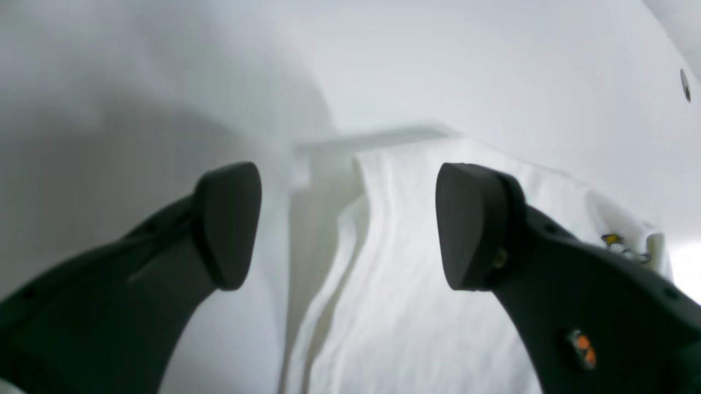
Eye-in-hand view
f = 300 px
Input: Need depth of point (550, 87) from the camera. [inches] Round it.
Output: approx. 11 in
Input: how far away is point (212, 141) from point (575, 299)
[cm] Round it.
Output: approx. 14 cm
